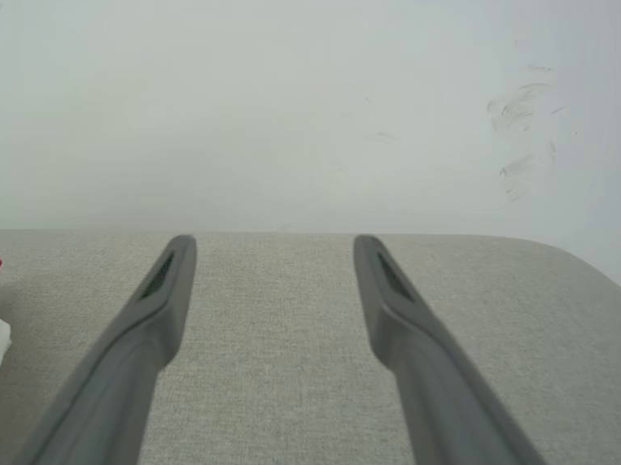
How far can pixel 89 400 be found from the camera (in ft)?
0.20

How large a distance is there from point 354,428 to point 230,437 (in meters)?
0.07

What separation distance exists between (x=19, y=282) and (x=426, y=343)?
1.218 feet

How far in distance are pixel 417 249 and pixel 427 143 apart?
234mm

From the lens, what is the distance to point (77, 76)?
0.52 m

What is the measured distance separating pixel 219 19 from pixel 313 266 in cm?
35.9

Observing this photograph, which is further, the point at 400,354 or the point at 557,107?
the point at 557,107

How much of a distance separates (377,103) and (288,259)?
302mm

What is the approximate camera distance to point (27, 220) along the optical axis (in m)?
0.61

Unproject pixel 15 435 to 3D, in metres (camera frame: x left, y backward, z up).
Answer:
(0.161, -0.201, -0.112)

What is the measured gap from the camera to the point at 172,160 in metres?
0.58

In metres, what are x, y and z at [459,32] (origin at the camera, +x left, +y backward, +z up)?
(-0.197, -0.537, 0.266)

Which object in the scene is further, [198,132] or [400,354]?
[198,132]

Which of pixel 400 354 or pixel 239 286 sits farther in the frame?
pixel 239 286

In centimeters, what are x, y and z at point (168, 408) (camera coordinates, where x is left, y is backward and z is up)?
(8.3, -22.5, -10.3)

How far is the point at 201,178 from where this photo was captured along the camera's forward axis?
1.960ft

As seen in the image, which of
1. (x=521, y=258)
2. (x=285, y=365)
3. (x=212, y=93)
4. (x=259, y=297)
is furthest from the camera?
(x=212, y=93)

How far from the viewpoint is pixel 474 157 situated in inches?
24.23

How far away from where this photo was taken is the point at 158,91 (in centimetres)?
53.8

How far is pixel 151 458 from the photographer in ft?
0.65

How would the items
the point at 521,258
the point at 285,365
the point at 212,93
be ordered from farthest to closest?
the point at 212,93
the point at 521,258
the point at 285,365

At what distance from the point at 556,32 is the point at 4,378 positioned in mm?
708

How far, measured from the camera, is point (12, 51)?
499mm
